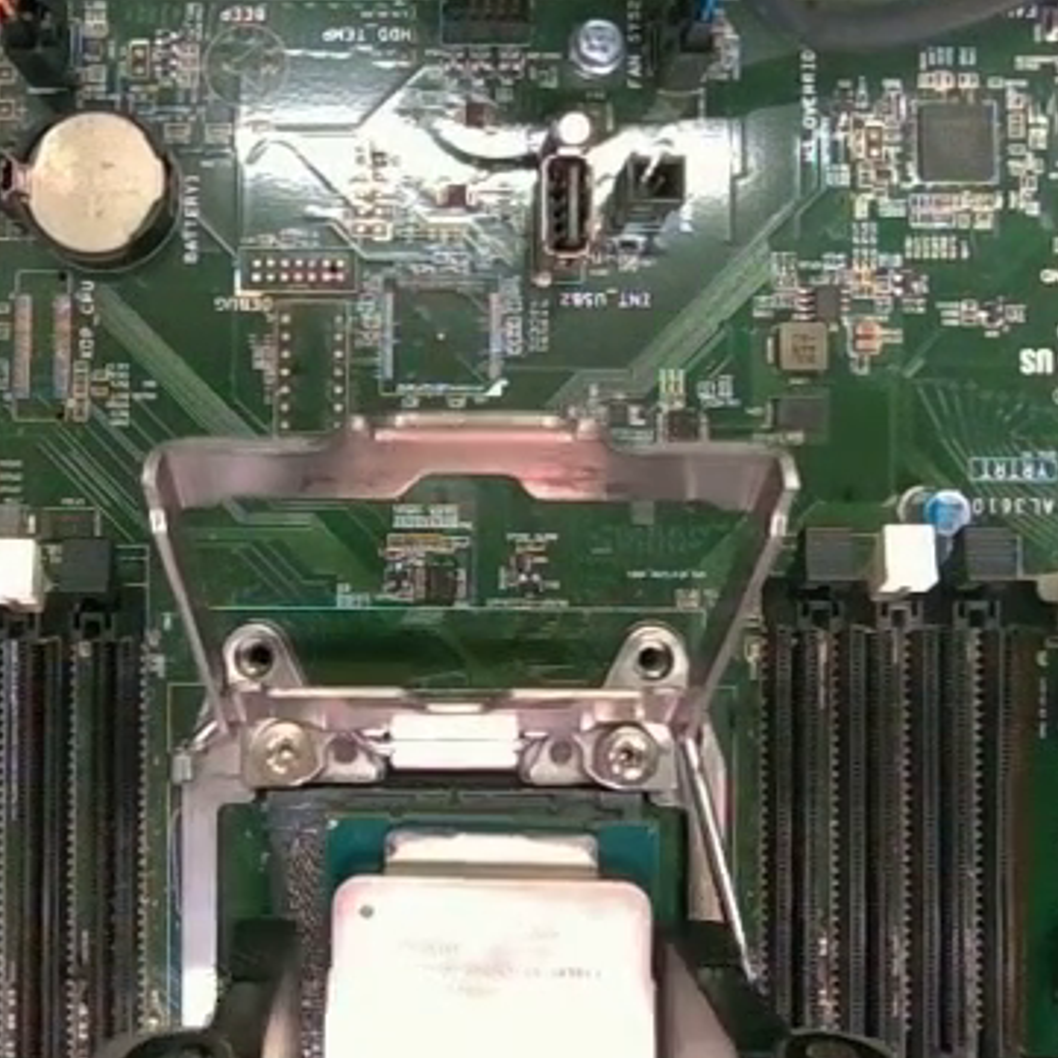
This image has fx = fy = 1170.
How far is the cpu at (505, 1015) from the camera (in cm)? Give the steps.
Actual size ≈ 4.4 cm
Edges: (323, 1015), (655, 1015)
Size in the image = 655 − 323 = 332 px
Depth = focal length × actual size ÷ size in the image = 1170 × 4.4 ÷ 332 = 15.5 cm
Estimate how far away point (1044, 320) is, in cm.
16.5
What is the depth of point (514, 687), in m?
0.16
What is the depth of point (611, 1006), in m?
0.15
